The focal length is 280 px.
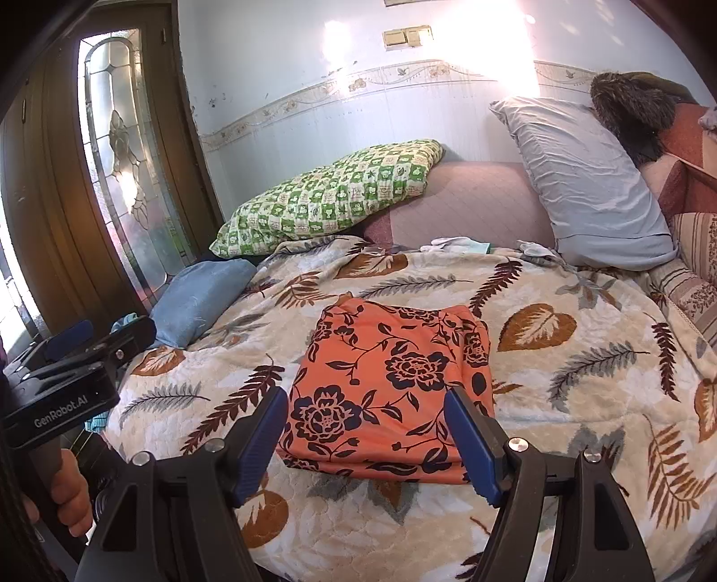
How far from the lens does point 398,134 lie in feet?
2.702

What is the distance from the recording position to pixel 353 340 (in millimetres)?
377

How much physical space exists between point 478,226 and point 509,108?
0.398 meters

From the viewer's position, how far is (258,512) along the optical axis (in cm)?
23.5

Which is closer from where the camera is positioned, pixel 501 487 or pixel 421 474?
pixel 501 487

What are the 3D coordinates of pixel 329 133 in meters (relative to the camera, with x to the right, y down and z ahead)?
(-0.132, -0.705, 0.897)

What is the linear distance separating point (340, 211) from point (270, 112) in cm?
72.8

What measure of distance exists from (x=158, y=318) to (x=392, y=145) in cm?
82.0

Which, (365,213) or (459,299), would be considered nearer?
(459,299)

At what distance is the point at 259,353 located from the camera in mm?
460

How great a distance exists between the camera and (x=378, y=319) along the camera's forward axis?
0.408 m

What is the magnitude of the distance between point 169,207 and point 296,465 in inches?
48.61

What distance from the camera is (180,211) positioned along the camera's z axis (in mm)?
1009

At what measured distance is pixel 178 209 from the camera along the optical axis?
99.3cm

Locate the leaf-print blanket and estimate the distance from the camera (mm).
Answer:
[582,393], 273 mm

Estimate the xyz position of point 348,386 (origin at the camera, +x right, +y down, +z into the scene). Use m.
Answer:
(-0.017, 0.082, 0.311)

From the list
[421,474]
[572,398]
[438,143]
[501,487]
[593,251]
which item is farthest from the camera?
[438,143]

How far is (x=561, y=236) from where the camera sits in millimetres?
460

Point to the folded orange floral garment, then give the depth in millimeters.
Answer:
(389, 385), 306 millimeters
